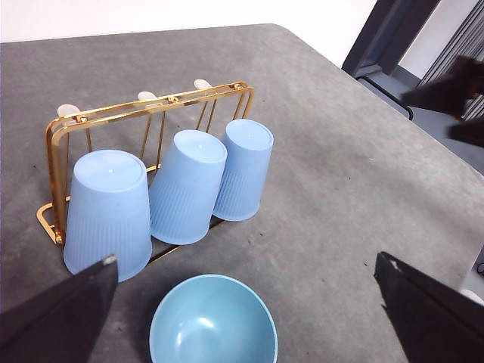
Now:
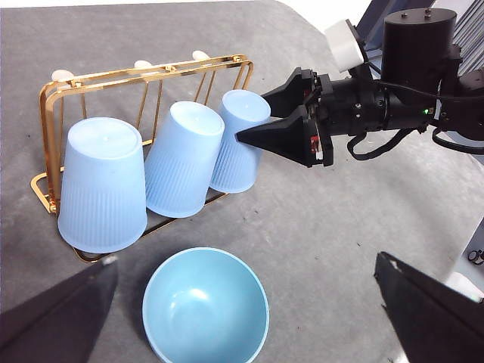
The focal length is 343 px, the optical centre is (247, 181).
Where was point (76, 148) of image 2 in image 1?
[82, 182]
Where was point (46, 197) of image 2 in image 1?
[52, 227]
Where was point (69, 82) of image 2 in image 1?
[75, 117]
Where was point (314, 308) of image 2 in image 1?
[323, 333]
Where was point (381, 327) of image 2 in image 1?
[392, 350]
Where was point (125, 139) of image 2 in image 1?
[129, 171]
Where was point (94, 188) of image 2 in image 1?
[99, 220]
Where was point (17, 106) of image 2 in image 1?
[23, 137]
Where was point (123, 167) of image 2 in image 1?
[128, 198]
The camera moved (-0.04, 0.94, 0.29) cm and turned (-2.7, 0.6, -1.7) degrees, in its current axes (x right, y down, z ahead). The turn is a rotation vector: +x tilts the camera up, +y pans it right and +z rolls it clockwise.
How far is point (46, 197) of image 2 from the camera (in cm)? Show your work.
In image 1: (52, 227)
Lens distortion: small
With the camera's turn undone = (52, 227) rotated by (2.7, -0.6, 1.7) degrees = (47, 205)
Disparity in y = 205 - 197 = 8 px, too small to triangulate
Estimated depth ~ 39.2 cm
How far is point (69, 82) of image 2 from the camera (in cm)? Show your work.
In image 1: (75, 117)
Lens distortion: small
With the camera's turn undone = (75, 117) rotated by (2.7, -0.6, 1.7) degrees = (71, 94)
Disparity in y = 94 - 82 = 12 px
Pixels from centre = 94 - 181 = -87 px
Depth = (focal length * move down - pixels from centre * move ahead) / disparity = (343 * 0.94 - (-87) * 0.29) / 12 = (322.42 - (-25.23)) / 12 = 347.65 / 12 = 29.0 cm
